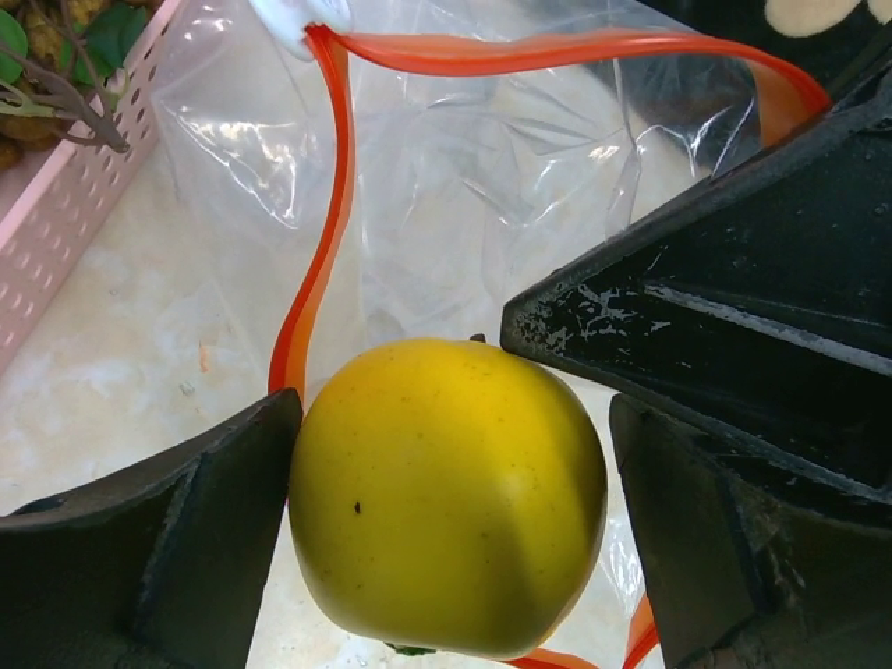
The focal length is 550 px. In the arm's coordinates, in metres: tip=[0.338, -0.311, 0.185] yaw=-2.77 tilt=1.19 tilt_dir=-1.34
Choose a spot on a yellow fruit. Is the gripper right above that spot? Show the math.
Yellow fruit: at (448, 502)
Going straight down, the gripper lands at: (456, 405)
Gap right in the image ≈ -0.015 m
Gap up in the image ≈ -0.025 m
Image right, in the arm's axes = (cos(yaw), sin(yaw)) = (cos(-2.77), sin(-2.77)) = (-0.932, -0.363)
Image up, in the arm's axes = (-sin(yaw), cos(yaw)) = (0.363, -0.932)
Move = gap right × image right + gap up × image up = -0.015 × (-0.932, -0.363) + (-0.025) × (0.363, -0.932) = (0.005, 0.029) m
New position = tip + move = (0.338, -0.311) + (0.005, 0.029) = (0.343, -0.282) m
Distance to move = √(0.005² + 0.029²) = 0.029 m
Lined up (within 0.02 m)? 0.029 ≥ 0.02, so no
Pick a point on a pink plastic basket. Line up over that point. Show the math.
Pink plastic basket: at (53, 216)
Going straight down, the gripper lands at: (456, 405)
Gap right in the image ≈ -0.142 m
Gap up in the image ≈ 0.087 m
Image right, in the arm's axes = (cos(yaw), sin(yaw)) = (cos(-2.77), sin(-2.77)) = (-0.932, -0.363)
Image up, in the arm's axes = (-sin(yaw), cos(yaw)) = (0.363, -0.932)
Move = gap right × image right + gap up × image up = -0.142 × (-0.932, -0.363) + 0.087 × (0.363, -0.932) = (0.164, -0.030) m
New position = tip + move = (0.338, -0.311) + (0.164, -0.030) = (0.502, -0.341) m
Distance to move = √(0.164² + (-0.030)²) = 0.167 m
Lined up already (within 0.02 m)? 0.167 ≥ 0.02, so no
